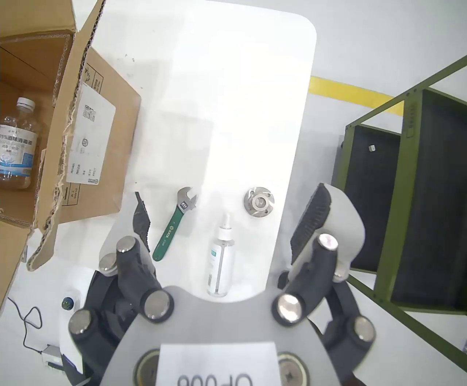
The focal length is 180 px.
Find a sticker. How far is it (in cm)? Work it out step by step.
Pixel: (95, 117)
Endpoints: (82, 183), (99, 94)
Apparent size = √((99 - 82)² + (183 - 94)²) = 91 px
Actual size ≈ 11.8 cm
Depth = focal length · actual size / apparent size = 180 · 11.8 / 91 = 23.3 cm
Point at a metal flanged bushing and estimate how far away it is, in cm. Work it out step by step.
Pixel: (258, 200)
Endpoints: (243, 202), (274, 202)
Apparent size = 274 - 243 = 31 px
Actual size ≈ 5.5 cm
Depth = focal length · actual size / apparent size = 180 · 5.5 / 31 = 31.9 cm
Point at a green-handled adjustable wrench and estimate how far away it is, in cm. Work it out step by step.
Pixel: (185, 204)
Endpoints: (162, 258), (191, 187)
Apparent size = √((191 - 162)² + (258 - 187)²) = 77 px
Actual size ≈ 14.5 cm
Depth = focal length · actual size / apparent size = 180 · 14.5 / 77 = 33.9 cm
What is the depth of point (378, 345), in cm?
84.4
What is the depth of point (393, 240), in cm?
46.7
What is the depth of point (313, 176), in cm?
92.6
